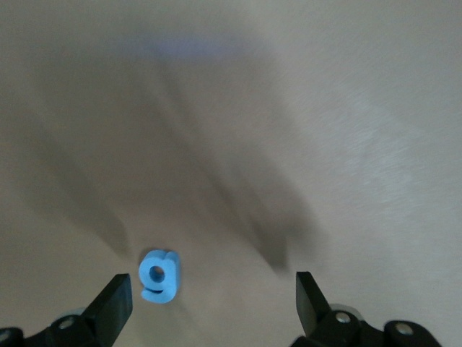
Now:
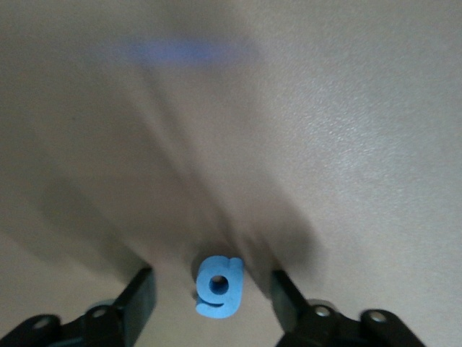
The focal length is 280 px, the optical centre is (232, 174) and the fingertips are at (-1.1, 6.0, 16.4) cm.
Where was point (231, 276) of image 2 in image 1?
[167, 268]
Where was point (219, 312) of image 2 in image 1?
[160, 298]
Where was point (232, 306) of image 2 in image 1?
[170, 293]
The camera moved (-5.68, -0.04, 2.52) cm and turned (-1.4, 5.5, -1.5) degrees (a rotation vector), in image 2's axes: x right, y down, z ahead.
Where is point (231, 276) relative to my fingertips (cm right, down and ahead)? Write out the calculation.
Same point in image 1: (167, 268)
Lens distortion: small
Without the rotation = (167, 268) rotated by (1.4, -5.5, 1.5) degrees = (136, 261)
Parallax in x = 136 − 231 = -95 px
Pixels from centre = 136 − 232 = -96 px
Depth = (focal length × move right − pixels from centre × move ahead) / parallax = (280 × (-5.68) − (-96) × 2.52) / (-95) = (-1590.4 − (-241.92)) / (-95) = -1348.48 / (-95) = 14.2 cm
Right of the camera = (x − centre x) × depth / focal length = (231 − 232) × 14.2 / 280 = -0.1 cm
Down from the camera = (y − centre y) × depth / focal length = (276 − 174) × 14.2 / 280 = 5.2 cm
Offset = (right, down, depth) − fingertips = (-0.1, 5.2, 14.2) − (-1.1, 6.0, 16.4) = (1.0, -0.8, -2.2) cm
Is that point where the fingertips would close? maybe
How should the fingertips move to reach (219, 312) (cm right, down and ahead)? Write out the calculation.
Same point in image 1: (160, 298)
Lens distortion: small
Without the rotation = (160, 298) rotated by (1.4, -5.5, 1.5) degrees = (128, 291)
Parallax in x = 128 − 219 = -91 px
Pixels from centre = 128 − 232 = -104 px
Depth = (focal length × move right − pixels from centre × move ahead) / parallax = (280 × (-5.68) − (-104) × 2.52) / (-91) = (-1590.4 − (-262.08)) / (-91) = -1328.32 / (-91) = 14.6 cm
Right of the camera = (x − centre x) × depth / focal length = (219 − 232) × 14.6 / 280 = -0.7 cm
Down from the camera = (y − centre y) × depth / focal length = (312 − 174) × 14.6 / 280 = 7.2 cm
Offset = (right, down, depth) − fingertips = (-0.7, 7.2, 14.6) − (-1.1, 6.0, 16.4) = (0.4, 1.2, -1.8) cm
Is that point where the fingertips would close? maybe
